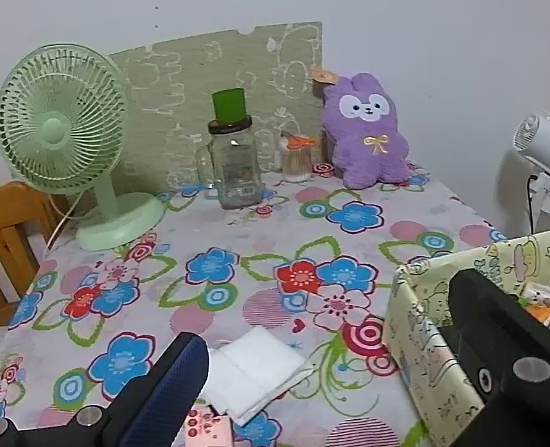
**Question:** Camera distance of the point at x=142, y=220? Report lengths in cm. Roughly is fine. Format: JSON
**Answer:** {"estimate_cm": 61}

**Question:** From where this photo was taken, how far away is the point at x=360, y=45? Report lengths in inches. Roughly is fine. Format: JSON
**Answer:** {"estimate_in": 26}

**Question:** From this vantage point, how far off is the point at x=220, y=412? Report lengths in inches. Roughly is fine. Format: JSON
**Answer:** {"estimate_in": 11}

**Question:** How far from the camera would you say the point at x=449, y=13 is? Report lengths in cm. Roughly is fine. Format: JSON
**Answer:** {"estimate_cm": 63}

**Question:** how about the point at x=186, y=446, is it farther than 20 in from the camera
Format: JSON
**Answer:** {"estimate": false}

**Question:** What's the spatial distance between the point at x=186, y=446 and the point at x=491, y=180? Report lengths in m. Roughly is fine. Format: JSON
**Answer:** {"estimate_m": 0.88}

